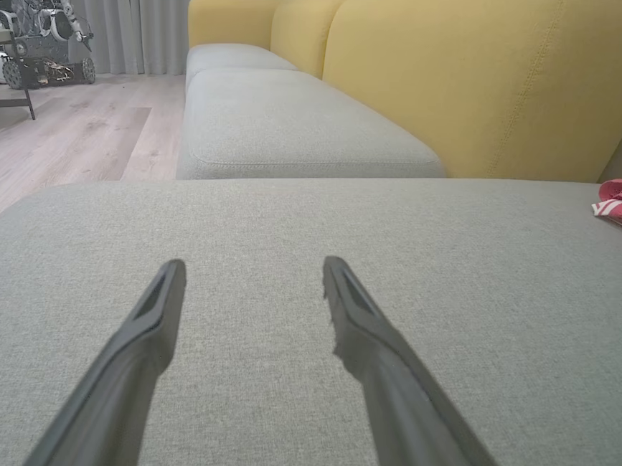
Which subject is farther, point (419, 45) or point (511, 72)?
point (419, 45)

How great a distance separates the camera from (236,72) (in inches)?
52.05

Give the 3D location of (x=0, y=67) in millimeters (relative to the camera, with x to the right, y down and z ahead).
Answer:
(-2397, -1310, 2331)

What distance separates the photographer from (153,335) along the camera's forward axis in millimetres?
72

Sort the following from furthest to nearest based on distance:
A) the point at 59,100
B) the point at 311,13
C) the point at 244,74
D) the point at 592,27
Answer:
the point at 59,100
the point at 311,13
the point at 244,74
the point at 592,27

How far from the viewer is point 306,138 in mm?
735

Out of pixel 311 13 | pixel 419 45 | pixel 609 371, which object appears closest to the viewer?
pixel 609 371

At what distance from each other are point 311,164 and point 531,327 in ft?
1.547

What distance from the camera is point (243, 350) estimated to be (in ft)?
0.794

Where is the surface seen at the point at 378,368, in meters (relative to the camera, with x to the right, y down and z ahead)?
(0.014, 0.029, 0.076)

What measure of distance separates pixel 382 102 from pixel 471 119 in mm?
390

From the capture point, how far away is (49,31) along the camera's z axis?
8.095ft

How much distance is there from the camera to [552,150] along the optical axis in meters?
0.753

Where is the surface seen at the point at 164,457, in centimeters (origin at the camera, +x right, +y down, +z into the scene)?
(-8.1, 12.6, 18.1)

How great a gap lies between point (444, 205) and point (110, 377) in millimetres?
458

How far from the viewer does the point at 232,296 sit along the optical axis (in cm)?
28.2

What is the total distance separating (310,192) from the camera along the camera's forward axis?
470 mm

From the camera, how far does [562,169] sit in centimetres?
78.5

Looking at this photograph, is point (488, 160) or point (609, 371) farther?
point (488, 160)

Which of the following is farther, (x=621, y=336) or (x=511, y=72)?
(x=511, y=72)

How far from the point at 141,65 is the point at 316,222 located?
3.616 m

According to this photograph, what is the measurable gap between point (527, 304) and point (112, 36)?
3.817m

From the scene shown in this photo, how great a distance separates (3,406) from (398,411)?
0.244m
